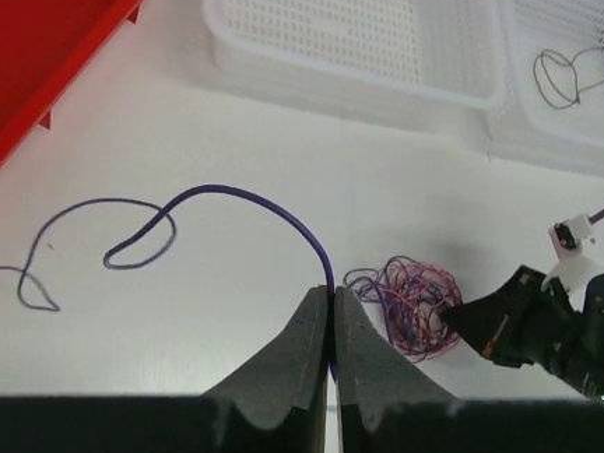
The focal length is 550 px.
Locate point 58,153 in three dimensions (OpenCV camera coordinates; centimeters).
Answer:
(-21.8, -6.6, 50.5)

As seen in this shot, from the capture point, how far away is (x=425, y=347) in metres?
0.589

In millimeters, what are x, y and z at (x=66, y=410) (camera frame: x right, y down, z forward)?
(-14, 11, 34)

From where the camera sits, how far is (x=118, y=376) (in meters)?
0.470

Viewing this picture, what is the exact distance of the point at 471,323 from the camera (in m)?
0.561

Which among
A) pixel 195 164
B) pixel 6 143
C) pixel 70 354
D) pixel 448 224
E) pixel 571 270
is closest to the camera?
pixel 6 143

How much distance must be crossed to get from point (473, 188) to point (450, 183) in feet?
0.117

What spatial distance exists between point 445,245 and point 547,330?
7.21 inches

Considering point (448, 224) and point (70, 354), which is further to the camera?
point (448, 224)

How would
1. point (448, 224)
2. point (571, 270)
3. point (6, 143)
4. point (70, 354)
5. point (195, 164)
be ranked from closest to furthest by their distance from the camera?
1. point (6, 143)
2. point (70, 354)
3. point (571, 270)
4. point (195, 164)
5. point (448, 224)

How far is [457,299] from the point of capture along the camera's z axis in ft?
2.051

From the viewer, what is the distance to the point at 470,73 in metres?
0.647

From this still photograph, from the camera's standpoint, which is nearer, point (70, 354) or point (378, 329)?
point (70, 354)

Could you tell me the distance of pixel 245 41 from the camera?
49.2cm

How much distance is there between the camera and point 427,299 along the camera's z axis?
0.610m

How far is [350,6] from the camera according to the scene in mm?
688

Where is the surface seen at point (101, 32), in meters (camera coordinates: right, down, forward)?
(-0.168, -0.162, 0.472)

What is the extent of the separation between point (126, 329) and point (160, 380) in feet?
0.175

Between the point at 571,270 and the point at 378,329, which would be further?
the point at 378,329

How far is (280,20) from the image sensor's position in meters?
0.638

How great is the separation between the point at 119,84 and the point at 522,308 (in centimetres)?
44.2

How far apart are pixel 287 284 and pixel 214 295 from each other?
0.075 meters

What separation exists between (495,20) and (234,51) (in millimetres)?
335
